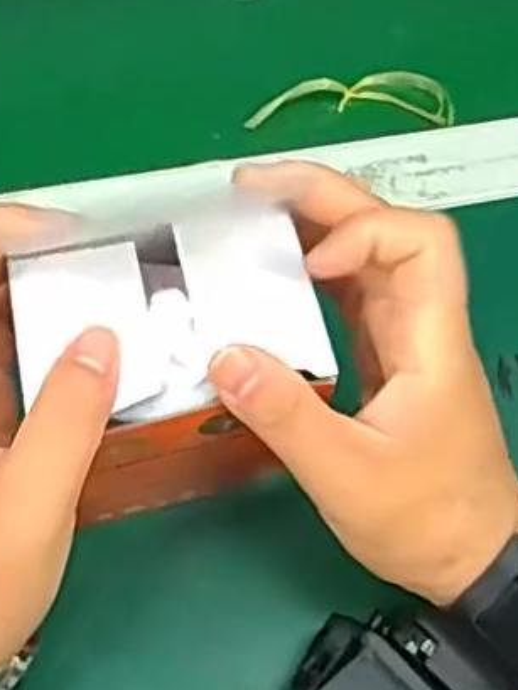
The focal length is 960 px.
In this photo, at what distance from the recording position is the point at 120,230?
28.4 centimetres

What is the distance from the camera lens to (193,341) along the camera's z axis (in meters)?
0.277

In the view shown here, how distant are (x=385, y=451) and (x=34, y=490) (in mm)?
92

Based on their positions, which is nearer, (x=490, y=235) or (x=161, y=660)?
(x=161, y=660)

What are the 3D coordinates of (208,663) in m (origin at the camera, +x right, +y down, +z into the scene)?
(-0.017, 0.107, 0.345)

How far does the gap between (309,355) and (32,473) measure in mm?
82

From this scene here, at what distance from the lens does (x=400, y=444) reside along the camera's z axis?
0.865 ft

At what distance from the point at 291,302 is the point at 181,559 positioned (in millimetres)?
116

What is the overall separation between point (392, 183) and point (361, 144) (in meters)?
0.025

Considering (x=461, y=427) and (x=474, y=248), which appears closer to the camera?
(x=461, y=427)

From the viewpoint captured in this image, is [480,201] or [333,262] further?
[480,201]

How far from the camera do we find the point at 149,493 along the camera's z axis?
348 millimetres

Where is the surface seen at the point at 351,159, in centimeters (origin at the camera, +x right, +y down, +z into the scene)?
(4.2, -8.4, 42.8)

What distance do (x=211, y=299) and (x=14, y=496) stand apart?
0.076m

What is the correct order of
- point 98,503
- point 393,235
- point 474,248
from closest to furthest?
point 393,235, point 98,503, point 474,248

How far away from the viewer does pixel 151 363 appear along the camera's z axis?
0.903 ft

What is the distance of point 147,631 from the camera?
1.139ft

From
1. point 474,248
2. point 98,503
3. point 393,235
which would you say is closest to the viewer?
point 393,235

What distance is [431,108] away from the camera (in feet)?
1.445

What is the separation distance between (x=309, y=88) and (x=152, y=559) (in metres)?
0.220

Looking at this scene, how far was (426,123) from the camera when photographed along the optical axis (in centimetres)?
43.8

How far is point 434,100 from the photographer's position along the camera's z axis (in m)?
0.442

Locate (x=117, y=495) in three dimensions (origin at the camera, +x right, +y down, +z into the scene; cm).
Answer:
(-4.9, 5.1, 34.4)
